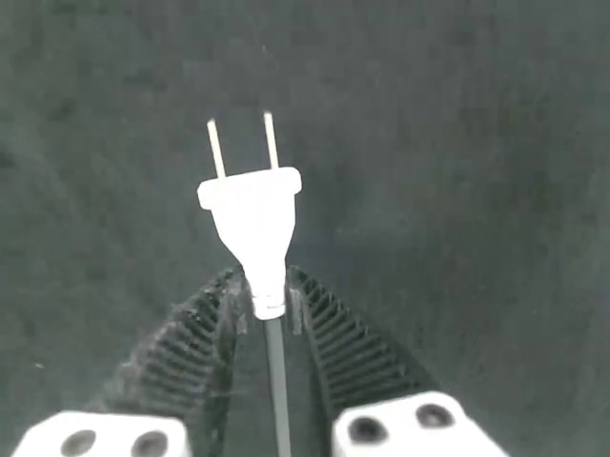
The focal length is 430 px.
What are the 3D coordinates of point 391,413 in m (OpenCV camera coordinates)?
(0.016, 0.034, 0.078)

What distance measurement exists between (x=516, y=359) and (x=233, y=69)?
15.8 cm

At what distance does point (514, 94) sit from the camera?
15.2cm

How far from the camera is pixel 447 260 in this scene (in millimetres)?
163

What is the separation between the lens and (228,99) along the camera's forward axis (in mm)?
137

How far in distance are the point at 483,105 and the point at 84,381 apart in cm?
16.9

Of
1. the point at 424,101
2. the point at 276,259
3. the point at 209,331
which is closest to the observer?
the point at 209,331

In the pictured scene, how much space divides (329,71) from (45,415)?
15.3 cm

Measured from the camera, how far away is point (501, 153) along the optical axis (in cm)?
15.6

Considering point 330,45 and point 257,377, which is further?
point 257,377

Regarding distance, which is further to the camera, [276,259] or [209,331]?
[276,259]

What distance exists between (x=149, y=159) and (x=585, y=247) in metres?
0.17

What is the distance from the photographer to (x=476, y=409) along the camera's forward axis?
182 millimetres

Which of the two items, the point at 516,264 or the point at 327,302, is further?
the point at 516,264

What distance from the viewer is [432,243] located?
0.16 metres

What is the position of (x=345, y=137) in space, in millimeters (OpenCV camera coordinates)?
(15, -29, 146)

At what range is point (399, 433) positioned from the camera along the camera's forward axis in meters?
0.07

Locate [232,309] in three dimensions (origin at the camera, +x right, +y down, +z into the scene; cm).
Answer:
(-1.8, 2.3, 11.2)

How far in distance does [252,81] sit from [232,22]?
0.02 m

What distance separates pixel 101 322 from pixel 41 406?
0.124 ft

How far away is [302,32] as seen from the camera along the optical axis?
0.14m

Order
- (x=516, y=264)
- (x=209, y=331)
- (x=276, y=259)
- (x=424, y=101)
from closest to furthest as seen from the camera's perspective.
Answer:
(x=209, y=331) → (x=276, y=259) → (x=424, y=101) → (x=516, y=264)

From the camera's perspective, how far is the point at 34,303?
0.14 metres
